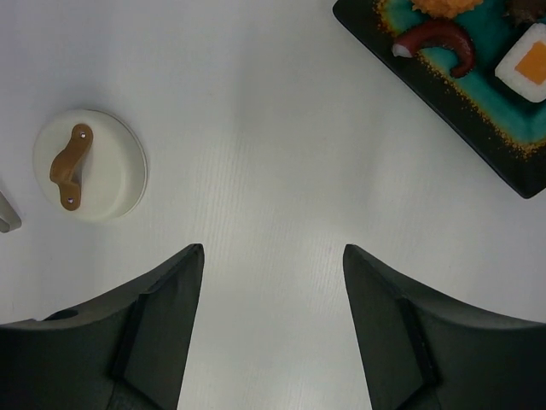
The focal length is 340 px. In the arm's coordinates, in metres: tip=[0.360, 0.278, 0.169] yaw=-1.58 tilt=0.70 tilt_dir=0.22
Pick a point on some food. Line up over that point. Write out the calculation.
Food: at (444, 33)
Where the gripper would land: (306, 198)
Gap right in the image ≈ 0.098 m
Gap up in the image ≈ 0.123 m
Image right, in the arm's axes = (cos(yaw), sin(yaw)) = (cos(-1.58), sin(-1.58)) = (-0.009, -1.000)
Image up, in the arm's axes = (-sin(yaw), cos(yaw)) = (1.000, -0.009)
Move = gap right × image right + gap up × image up = 0.098 × (-0.009, -1.000) + 0.123 × (1.000, -0.009) = (0.122, -0.099) m
Goal = tip + move = (0.360, 0.278) + (0.122, -0.099) = (0.482, 0.179) m
Distance to move = √(0.122² + (-0.099)²) = 0.157 m
Lined up to begin with (within 0.02 m)? 0.157 ≥ 0.02, so no
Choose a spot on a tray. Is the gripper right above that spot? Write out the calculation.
Tray: at (503, 125)
Where the gripper would land: (306, 198)
Gap right in the image ≈ 0.148 m
Gap up in the image ≈ 0.061 m
Image right, in the arm's axes = (cos(yaw), sin(yaw)) = (cos(-1.58), sin(-1.58)) = (-0.009, -1.000)
Image up, in the arm's axes = (-sin(yaw), cos(yaw)) = (1.000, -0.009)
Move = gap right × image right + gap up × image up = 0.148 × (-0.009, -1.000) + 0.061 × (1.000, -0.009) = (0.060, -0.149) m
Goal = tip + move = (0.360, 0.278) + (0.060, -0.149) = (0.420, 0.129) m
Distance to move = √(0.060² + (-0.149)²) = 0.161 m
Lined up (within 0.02 m)? 0.161 ≥ 0.02, so no
